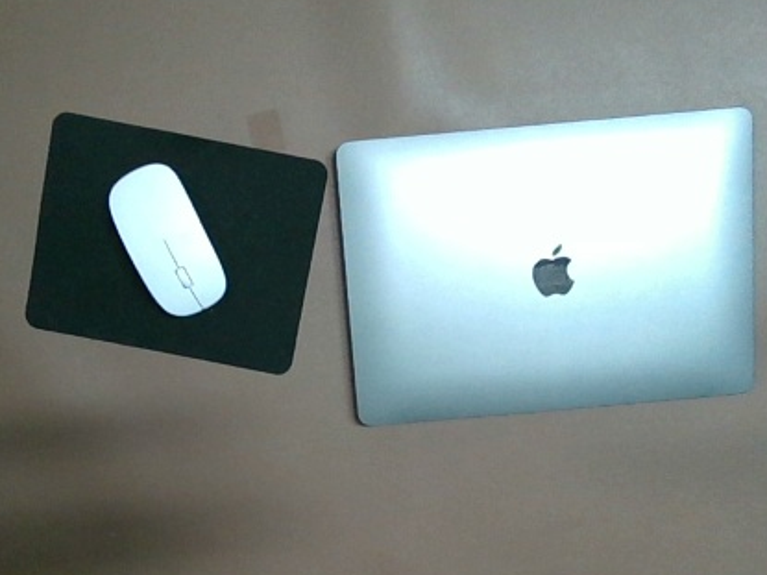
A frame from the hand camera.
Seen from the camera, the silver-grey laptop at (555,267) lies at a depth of 20.9 inches.
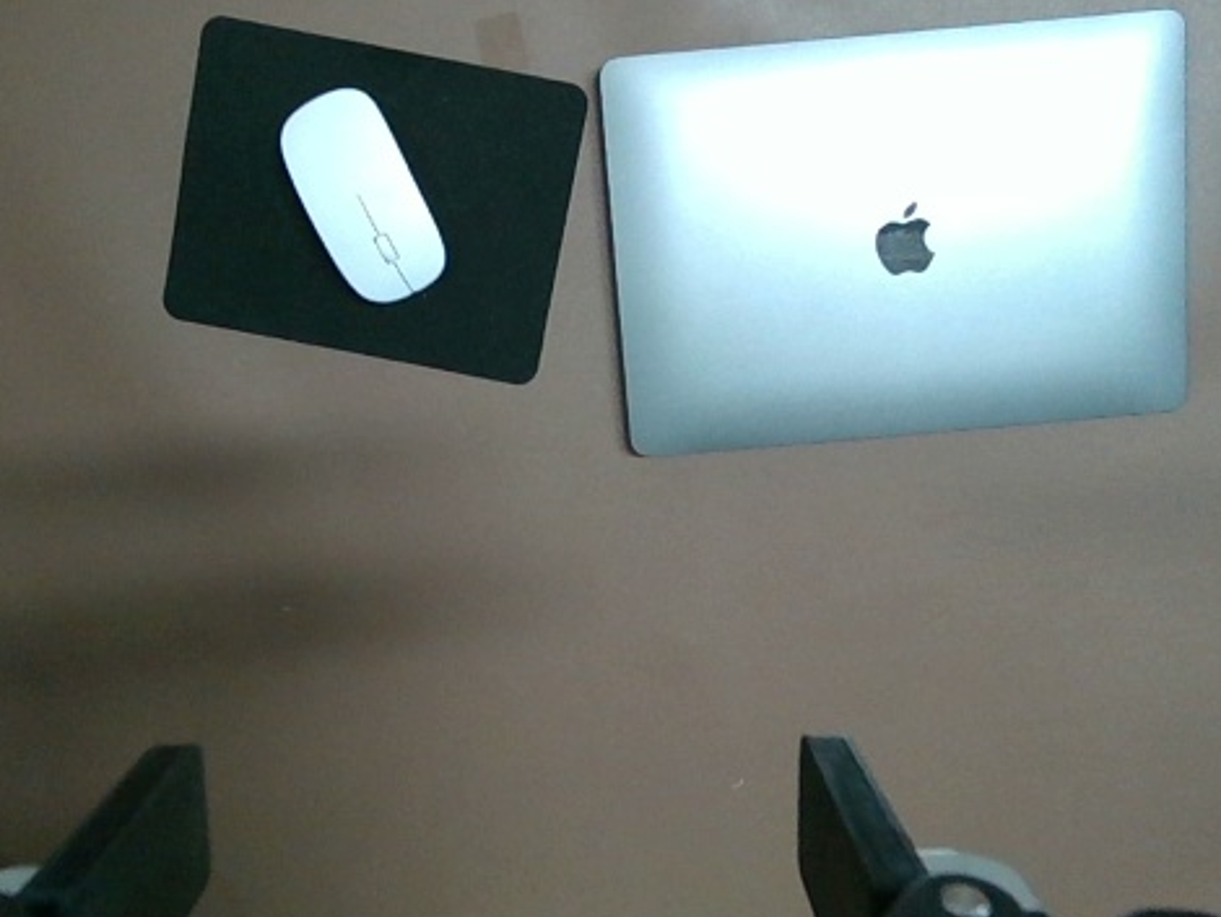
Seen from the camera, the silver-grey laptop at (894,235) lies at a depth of 20.9 inches.
